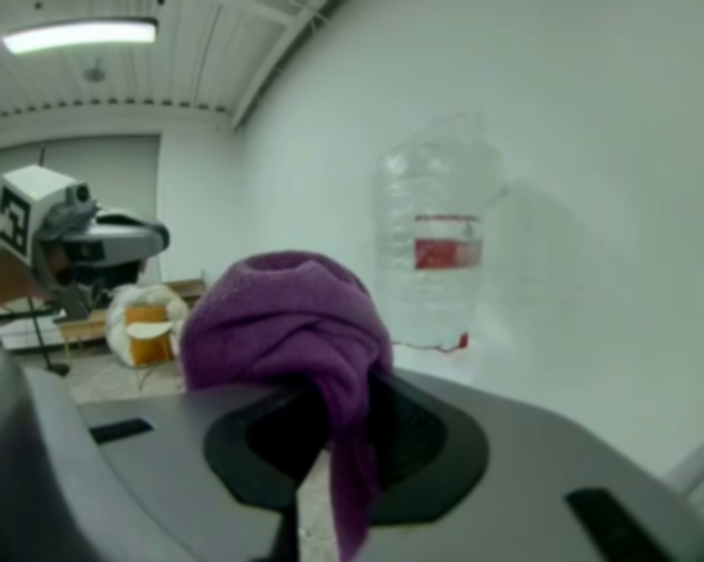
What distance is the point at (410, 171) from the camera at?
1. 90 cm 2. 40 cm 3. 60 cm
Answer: 2
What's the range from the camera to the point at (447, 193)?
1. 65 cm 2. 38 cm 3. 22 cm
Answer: 2
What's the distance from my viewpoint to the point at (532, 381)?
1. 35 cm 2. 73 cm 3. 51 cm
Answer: 3
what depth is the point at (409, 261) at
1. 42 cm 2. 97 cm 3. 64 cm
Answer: 1
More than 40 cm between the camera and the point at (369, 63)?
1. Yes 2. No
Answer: 1
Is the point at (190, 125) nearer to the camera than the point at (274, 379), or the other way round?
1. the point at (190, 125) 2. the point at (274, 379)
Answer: 2
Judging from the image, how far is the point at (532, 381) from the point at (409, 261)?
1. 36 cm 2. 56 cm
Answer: 2
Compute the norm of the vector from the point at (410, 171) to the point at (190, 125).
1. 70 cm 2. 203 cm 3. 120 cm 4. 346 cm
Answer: 4
